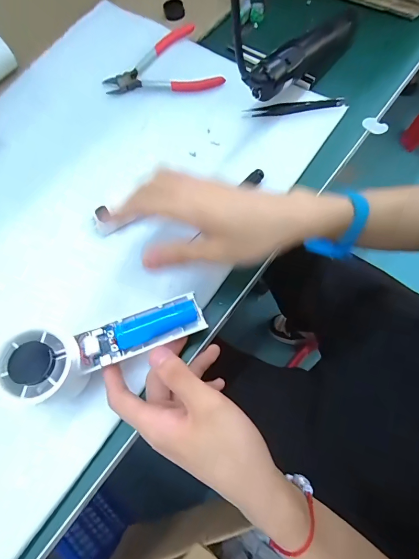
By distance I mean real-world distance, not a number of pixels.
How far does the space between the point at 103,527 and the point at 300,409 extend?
0.63m

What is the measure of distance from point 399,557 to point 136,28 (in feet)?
2.45

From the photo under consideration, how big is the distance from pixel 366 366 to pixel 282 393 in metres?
0.13

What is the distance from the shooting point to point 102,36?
434mm

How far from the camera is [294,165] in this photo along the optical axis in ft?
1.34

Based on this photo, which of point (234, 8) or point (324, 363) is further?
point (324, 363)

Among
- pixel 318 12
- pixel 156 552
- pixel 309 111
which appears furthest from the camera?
pixel 156 552

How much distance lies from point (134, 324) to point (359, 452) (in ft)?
1.21

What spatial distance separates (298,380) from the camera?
0.47 metres

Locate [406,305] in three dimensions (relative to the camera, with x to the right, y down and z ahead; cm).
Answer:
(27.1, 3.6, 42.1)

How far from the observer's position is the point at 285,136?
0.38 m

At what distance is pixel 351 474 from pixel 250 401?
0.517ft

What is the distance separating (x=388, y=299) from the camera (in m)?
0.43

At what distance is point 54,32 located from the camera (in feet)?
2.84

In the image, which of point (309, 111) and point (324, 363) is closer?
point (309, 111)

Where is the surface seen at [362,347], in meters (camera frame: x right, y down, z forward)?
(0.223, 0.100, 0.447)

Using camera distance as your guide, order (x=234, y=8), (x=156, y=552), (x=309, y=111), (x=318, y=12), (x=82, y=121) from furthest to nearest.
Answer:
(x=156, y=552) > (x=318, y=12) > (x=82, y=121) > (x=309, y=111) > (x=234, y=8)

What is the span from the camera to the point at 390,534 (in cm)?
36.0

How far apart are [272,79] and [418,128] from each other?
105.5 centimetres

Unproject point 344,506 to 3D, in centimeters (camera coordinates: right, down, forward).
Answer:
(17.1, 28.6, 38.6)

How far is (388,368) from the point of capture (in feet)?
1.41

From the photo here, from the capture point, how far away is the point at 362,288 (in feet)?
1.43
